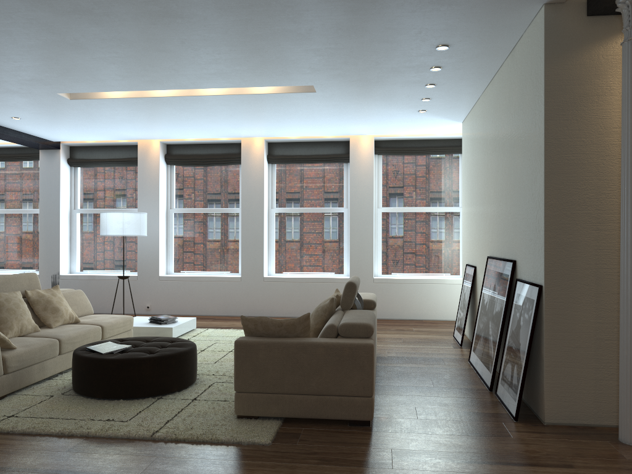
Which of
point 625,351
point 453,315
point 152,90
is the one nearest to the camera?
point 625,351

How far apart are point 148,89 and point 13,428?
151 inches

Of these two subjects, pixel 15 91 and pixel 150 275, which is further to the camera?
pixel 150 275

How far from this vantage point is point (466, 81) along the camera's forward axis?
5.81 metres

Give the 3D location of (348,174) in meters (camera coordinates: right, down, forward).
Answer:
(0.56, -1.06, 9.39)

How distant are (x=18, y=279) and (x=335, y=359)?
3732mm

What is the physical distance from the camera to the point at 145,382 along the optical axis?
14.5 ft

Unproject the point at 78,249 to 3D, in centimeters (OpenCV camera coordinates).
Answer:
(-433, 22, 998)

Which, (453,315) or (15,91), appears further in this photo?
(453,315)

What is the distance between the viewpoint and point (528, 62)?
434 cm

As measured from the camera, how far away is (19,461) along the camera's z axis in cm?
322

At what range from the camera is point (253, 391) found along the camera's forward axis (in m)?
3.91

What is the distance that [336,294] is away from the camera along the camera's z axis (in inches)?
221

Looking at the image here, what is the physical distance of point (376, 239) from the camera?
30.6ft

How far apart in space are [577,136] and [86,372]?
417 cm

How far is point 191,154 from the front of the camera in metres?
9.67

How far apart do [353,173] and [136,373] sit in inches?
218

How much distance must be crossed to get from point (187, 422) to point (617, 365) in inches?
120

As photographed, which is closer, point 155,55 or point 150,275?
point 155,55

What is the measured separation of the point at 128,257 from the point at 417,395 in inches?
269

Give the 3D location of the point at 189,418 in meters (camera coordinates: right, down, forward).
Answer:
(-0.91, 1.31, 3.95)

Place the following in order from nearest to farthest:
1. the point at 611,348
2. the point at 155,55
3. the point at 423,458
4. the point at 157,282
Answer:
the point at 423,458 < the point at 611,348 < the point at 155,55 < the point at 157,282

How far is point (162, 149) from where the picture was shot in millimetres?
9582
